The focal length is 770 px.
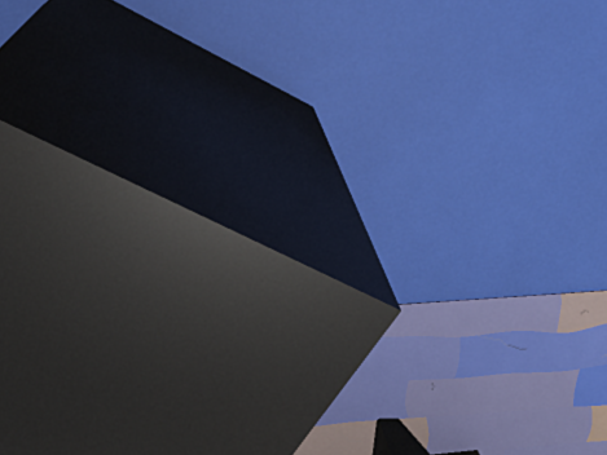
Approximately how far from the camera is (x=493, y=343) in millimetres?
161

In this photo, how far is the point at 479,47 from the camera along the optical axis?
0.440 feet

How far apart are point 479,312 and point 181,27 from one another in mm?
80

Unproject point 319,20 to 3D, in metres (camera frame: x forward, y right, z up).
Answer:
(0.129, 0.002, 0.034)

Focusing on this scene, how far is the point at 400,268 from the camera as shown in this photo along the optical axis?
151 millimetres

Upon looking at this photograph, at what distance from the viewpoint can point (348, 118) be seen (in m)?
0.14

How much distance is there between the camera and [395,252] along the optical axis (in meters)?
0.15

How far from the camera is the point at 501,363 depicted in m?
0.16

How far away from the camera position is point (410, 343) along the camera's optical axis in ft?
0.52

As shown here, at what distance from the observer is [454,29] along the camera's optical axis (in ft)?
0.43

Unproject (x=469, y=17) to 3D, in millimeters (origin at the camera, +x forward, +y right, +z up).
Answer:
(132, 27, 34)
